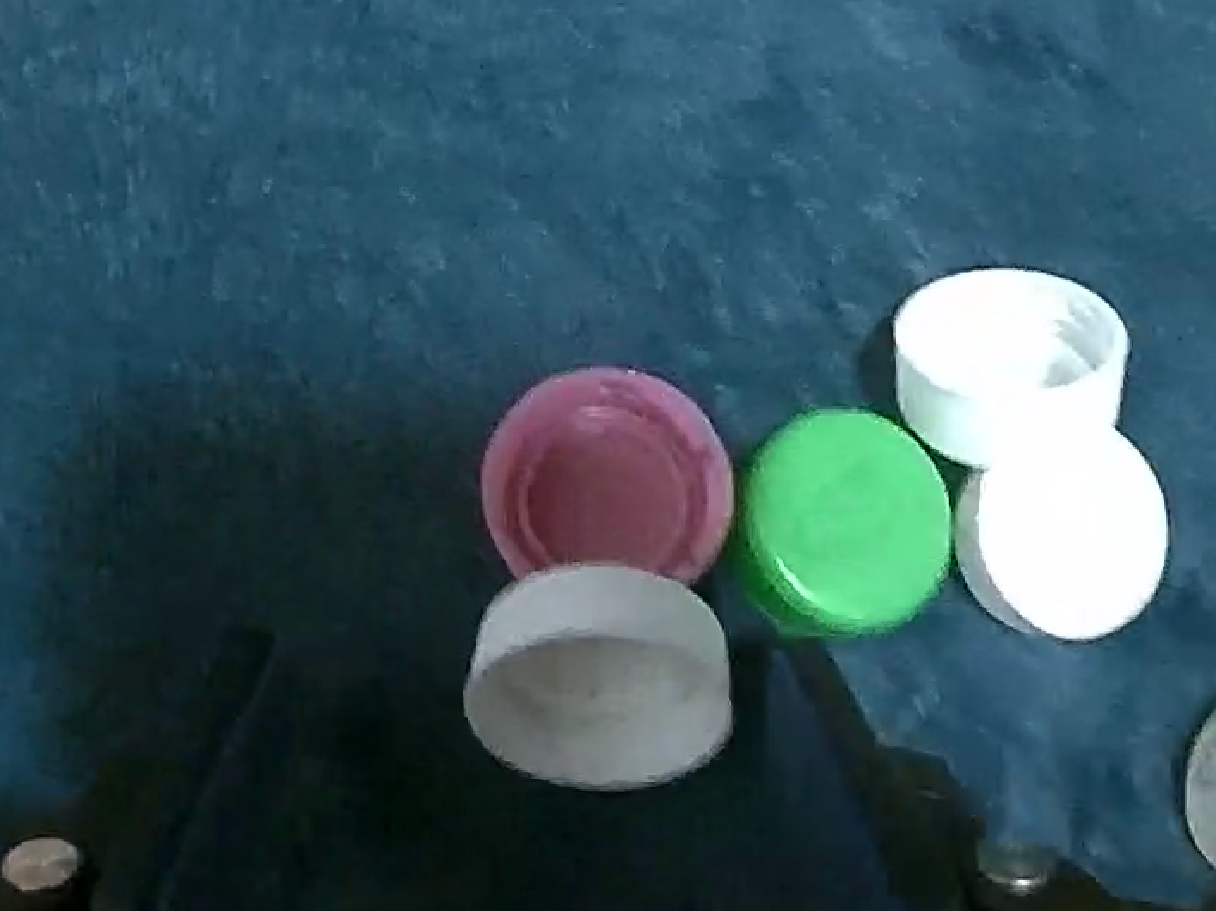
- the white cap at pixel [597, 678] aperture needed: 3cm
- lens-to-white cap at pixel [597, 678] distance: 12cm
